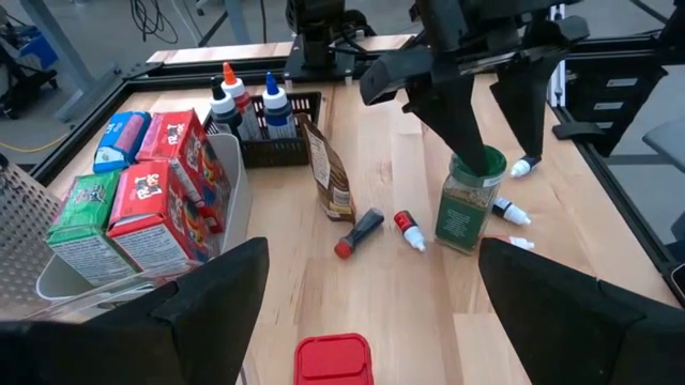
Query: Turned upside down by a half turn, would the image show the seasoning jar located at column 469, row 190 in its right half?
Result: No
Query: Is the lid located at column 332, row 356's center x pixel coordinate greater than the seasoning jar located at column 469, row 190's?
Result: No
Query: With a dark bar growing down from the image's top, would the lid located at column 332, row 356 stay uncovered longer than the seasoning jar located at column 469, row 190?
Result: Yes
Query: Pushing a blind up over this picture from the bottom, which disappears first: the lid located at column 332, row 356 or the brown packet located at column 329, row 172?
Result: The lid
